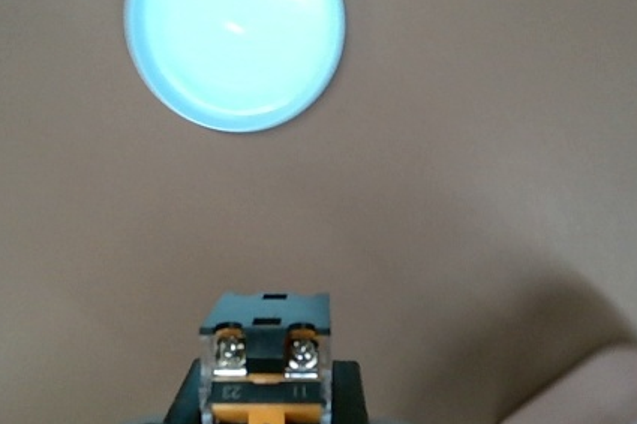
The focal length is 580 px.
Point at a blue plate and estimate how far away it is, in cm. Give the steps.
Pixel: (234, 0)
Endpoints: (125, 20), (343, 20)
Size in the image = 343 - 125 = 218 px
Actual size: about 19.0 cm
Distance from the camera = focal length * actual size / size in the image = 580 * 19.0 / 218 = 50.6 cm
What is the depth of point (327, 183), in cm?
54.8
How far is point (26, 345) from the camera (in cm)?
59.5
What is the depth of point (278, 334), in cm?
12.7
